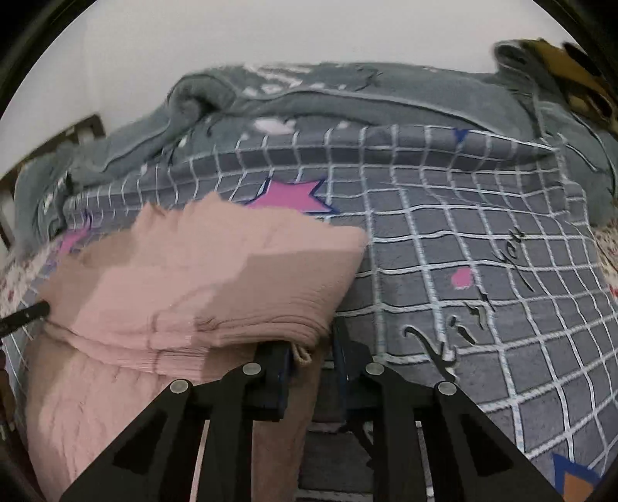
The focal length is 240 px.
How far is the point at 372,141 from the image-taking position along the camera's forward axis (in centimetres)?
26.3

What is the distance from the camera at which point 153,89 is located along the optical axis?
0.57 metres

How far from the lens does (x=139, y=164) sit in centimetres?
34.9

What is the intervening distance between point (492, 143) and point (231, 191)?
36.1 cm

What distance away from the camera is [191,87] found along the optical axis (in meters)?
0.29

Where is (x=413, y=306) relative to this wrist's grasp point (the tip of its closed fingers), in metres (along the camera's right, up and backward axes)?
(0.067, 0.007, -0.022)

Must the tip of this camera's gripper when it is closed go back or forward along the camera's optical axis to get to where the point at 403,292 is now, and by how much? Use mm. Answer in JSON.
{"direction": "forward", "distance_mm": 33}

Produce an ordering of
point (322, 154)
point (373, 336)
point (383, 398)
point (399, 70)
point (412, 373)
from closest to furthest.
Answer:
point (383, 398)
point (412, 373)
point (373, 336)
point (322, 154)
point (399, 70)

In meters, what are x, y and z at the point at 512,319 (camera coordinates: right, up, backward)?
(0.145, -0.041, -0.125)

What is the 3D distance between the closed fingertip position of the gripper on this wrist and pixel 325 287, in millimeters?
24

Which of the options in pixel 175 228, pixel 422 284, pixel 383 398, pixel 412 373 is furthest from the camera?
pixel 175 228

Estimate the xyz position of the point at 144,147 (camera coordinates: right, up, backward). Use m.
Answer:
(-0.335, 0.229, -0.340)

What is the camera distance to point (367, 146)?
26.9 centimetres

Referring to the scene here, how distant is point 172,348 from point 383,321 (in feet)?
0.42

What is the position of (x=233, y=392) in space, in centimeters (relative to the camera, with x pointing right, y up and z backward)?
(-2.6, -4.2, -6.6)

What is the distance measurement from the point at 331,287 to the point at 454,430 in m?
0.10

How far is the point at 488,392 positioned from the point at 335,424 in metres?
0.09

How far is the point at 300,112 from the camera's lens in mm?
301

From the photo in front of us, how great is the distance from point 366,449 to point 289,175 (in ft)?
1.03

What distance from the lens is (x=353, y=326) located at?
0.15 meters

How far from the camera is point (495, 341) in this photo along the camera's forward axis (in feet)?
0.38

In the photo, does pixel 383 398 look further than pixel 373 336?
No

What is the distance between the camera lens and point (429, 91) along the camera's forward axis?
0.26 meters

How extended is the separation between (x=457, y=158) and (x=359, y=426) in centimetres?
31.9

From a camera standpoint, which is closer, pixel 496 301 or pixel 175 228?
pixel 496 301

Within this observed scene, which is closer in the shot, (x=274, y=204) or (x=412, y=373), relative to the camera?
(x=412, y=373)

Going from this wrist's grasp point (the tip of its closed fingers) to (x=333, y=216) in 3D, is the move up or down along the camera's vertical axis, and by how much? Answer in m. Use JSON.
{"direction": "up", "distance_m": 0.085}
